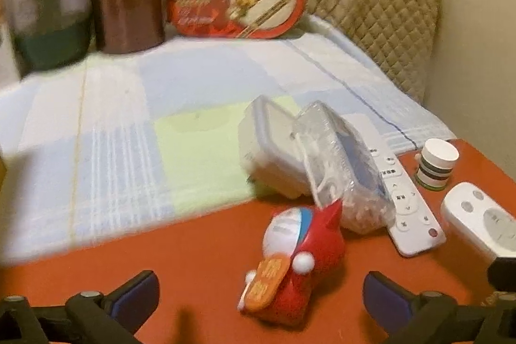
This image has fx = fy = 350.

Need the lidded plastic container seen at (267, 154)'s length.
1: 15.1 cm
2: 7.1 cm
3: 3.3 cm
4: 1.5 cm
2
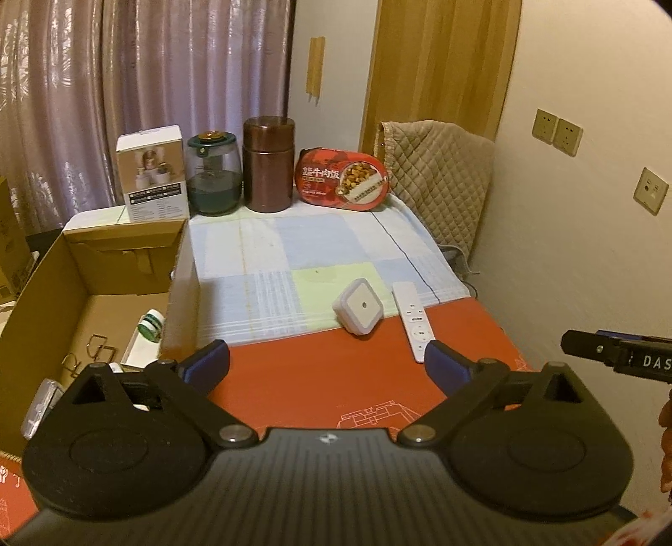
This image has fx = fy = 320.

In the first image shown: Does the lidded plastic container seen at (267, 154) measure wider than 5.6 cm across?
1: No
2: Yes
1
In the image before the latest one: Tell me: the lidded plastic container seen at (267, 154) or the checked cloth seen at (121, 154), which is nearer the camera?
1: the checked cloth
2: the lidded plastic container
2
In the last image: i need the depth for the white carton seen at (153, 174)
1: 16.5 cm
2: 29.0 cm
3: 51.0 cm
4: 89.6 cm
3
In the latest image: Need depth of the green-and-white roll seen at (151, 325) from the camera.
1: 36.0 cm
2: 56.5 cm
1
